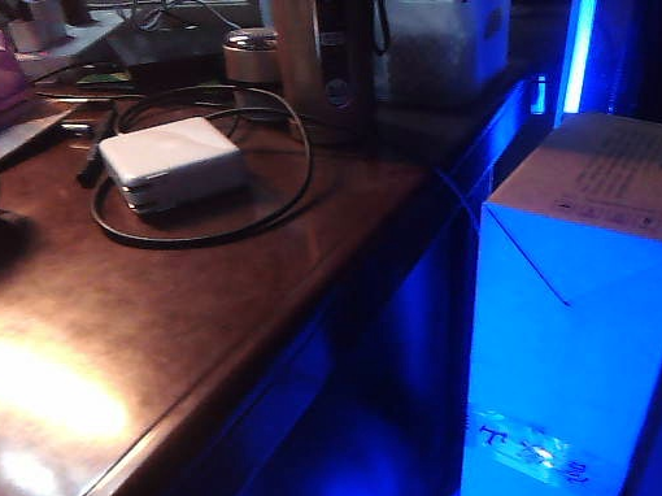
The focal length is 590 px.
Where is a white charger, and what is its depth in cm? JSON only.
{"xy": [173, 161], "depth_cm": 39.2}
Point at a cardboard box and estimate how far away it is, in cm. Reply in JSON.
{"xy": [574, 378], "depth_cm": 36.6}
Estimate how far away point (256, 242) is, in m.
0.360
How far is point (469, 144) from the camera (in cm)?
49.2
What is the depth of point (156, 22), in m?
0.766
